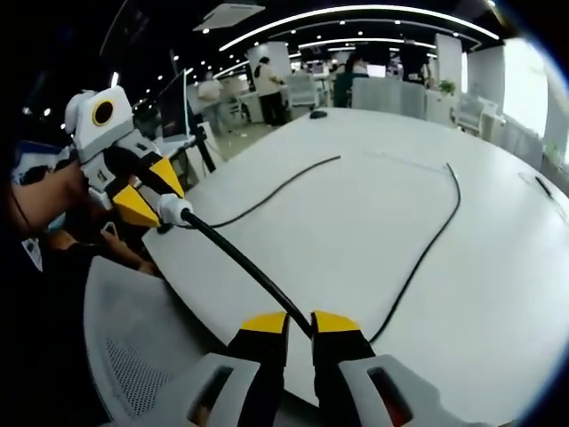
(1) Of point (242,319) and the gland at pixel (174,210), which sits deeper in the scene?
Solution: Point (242,319).
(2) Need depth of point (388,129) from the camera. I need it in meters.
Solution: 0.649 meters.
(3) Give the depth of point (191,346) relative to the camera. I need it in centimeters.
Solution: 21.0 centimeters.
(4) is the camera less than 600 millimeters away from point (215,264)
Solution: Yes.
